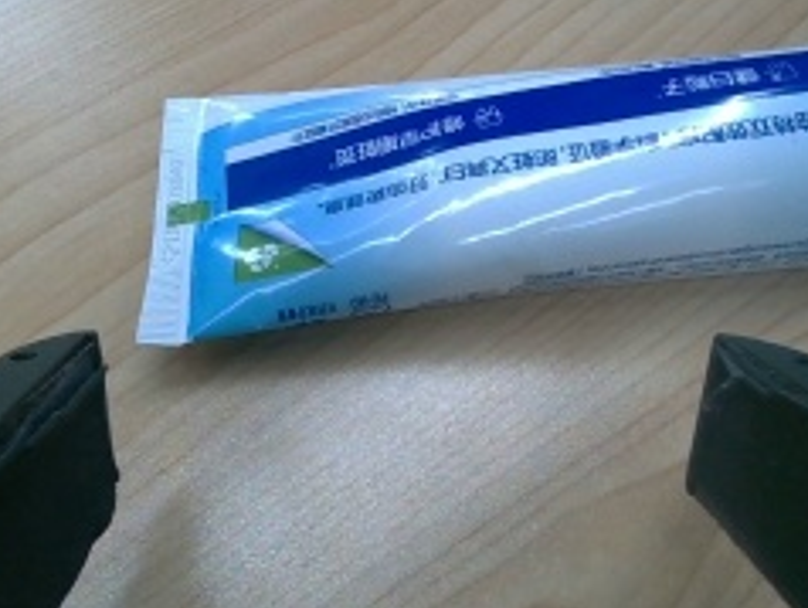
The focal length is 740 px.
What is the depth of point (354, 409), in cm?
12.9
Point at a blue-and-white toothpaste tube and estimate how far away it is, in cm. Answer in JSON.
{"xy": [409, 195], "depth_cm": 12.3}
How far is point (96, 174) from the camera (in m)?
0.153
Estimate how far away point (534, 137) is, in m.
0.122
